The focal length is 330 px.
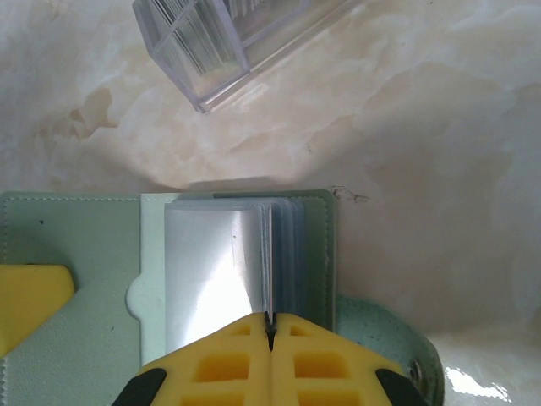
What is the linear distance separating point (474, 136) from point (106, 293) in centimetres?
17.1

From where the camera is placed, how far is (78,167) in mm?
208

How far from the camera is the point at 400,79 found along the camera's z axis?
12.0cm

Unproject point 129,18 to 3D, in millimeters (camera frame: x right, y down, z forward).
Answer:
(-79, -105, 183)

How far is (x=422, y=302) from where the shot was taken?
11.9 centimetres

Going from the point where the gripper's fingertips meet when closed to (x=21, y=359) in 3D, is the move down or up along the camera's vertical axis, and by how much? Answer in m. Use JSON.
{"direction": "down", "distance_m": 0.032}

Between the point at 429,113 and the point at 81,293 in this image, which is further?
the point at 81,293

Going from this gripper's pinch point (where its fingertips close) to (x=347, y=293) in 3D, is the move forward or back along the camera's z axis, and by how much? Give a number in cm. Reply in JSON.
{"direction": "forward", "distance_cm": 3.8}

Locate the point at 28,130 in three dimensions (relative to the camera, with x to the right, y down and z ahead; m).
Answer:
(-0.172, -0.054, 0.233)

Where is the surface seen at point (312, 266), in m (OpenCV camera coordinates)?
(0.017, 0.024, 0.134)

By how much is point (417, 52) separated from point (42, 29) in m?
0.240

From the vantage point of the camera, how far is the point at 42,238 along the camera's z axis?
0.495 feet

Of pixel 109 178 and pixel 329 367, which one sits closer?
pixel 329 367

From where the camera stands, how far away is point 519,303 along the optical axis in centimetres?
10.6

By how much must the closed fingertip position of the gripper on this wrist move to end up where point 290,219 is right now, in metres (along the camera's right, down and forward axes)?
(0.007, -0.030, 0.037)

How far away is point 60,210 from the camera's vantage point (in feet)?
0.504

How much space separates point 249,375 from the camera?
0.203 ft

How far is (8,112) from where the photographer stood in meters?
0.244

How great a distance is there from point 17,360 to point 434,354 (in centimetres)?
17.2

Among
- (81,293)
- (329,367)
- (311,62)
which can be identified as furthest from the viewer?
(81,293)

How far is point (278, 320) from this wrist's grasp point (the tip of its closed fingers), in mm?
11

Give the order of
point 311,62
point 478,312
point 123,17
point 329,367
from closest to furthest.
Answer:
point 329,367 → point 478,312 → point 311,62 → point 123,17

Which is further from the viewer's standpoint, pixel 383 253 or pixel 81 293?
pixel 81 293

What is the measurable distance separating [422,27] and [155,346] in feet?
0.588

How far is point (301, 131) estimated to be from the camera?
138mm

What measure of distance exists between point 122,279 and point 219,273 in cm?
5.7

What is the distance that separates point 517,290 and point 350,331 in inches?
2.29
